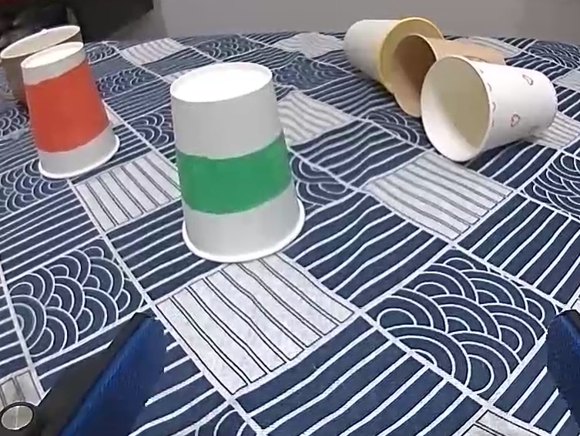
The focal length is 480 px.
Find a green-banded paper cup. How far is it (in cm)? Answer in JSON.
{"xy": [233, 160], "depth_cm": 22.5}
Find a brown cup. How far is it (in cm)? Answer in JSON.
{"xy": [417, 55], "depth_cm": 39.8}
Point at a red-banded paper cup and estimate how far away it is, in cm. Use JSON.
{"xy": [74, 139], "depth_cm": 31.5}
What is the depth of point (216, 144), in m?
0.22
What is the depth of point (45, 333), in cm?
20.2
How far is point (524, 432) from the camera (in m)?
0.16
